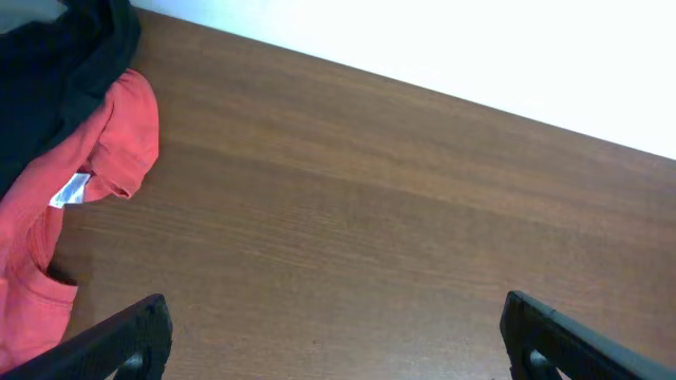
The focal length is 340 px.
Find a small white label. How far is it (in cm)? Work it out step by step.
Location: (71, 193)
Edge pixels: (59, 207), (90, 175)
Span in the image = √((90 - 59)² + (207 - 175)²) = 45 px
Physical span ≈ 4.0 cm
Distance from the camera = focal length · physical span / span in the image = 340 · 4.0 / 45 = 30.2 cm
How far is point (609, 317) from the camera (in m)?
0.426
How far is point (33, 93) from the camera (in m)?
0.294
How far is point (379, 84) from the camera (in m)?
0.437
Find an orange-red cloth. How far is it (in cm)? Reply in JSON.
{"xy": [111, 148], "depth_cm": 31.3}
